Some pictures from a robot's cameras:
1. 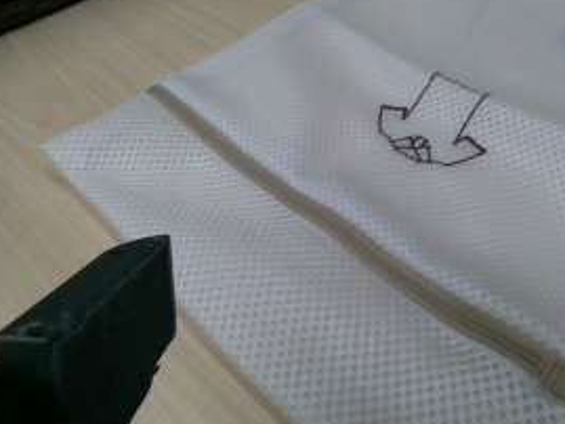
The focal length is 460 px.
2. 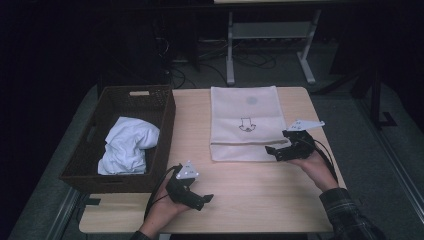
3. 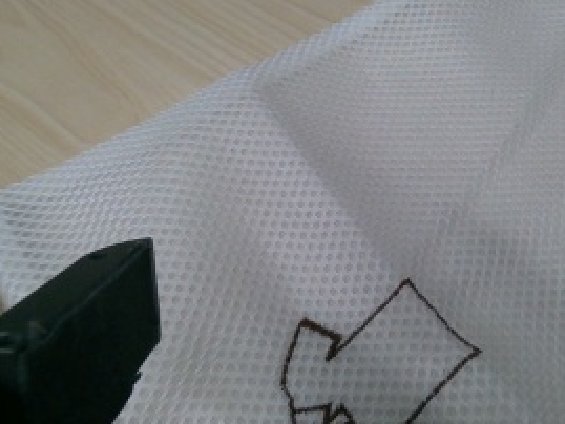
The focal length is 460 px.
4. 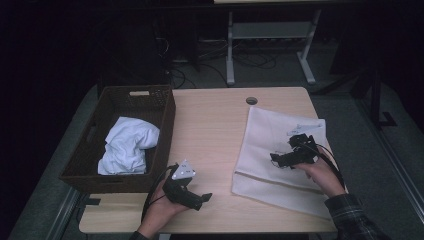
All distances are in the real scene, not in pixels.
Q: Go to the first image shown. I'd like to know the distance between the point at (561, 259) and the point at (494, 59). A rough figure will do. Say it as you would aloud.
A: Fifteen centimetres
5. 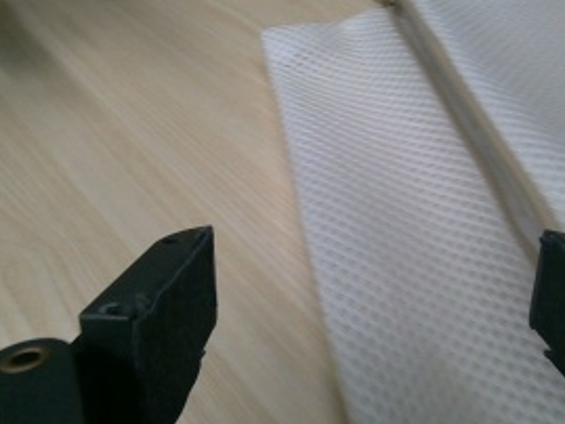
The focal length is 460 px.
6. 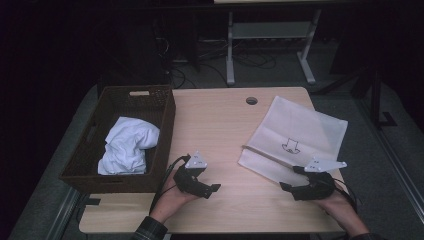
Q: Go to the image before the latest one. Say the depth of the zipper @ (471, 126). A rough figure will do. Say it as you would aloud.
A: Sixteen centimetres
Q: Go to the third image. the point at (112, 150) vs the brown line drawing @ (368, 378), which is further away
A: The point at (112, 150)
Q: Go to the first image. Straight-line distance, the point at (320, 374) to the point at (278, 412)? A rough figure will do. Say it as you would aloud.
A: Two centimetres
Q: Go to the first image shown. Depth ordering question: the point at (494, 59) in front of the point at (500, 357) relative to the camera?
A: No
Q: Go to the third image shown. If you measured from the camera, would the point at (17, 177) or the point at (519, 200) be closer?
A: The point at (519, 200)
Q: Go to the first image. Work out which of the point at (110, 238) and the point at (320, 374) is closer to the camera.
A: The point at (320, 374)
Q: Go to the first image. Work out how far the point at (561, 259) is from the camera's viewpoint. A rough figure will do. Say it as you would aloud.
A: Eighteen centimetres
